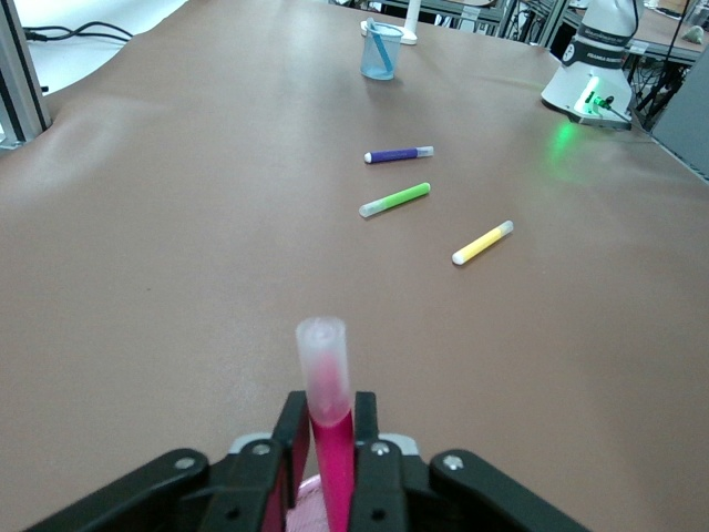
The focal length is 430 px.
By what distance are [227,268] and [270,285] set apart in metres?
0.050

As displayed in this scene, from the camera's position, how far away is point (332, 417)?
142mm

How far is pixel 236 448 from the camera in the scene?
0.407 feet

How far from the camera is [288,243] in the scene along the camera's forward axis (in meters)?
0.492

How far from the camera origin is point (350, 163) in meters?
0.661

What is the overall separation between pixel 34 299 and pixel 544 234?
0.597 metres

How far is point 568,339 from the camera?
1.481ft

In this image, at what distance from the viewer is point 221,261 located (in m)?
0.451

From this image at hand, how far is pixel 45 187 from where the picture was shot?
19.34 inches

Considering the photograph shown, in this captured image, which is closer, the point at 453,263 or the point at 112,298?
the point at 112,298

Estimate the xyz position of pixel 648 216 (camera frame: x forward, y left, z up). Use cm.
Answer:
(69.9, -47.8, 8.9)

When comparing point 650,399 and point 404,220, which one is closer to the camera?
point 650,399

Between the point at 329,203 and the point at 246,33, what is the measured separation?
2.499 ft

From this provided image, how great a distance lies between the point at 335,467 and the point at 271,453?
1.62 inches

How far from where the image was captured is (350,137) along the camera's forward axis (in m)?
0.729

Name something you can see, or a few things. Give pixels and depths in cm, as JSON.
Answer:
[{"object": "pink marker", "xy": [331, 428], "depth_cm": 14.3}]

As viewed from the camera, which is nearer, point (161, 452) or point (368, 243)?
point (161, 452)

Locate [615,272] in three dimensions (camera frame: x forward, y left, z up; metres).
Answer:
(0.560, -0.339, -0.002)
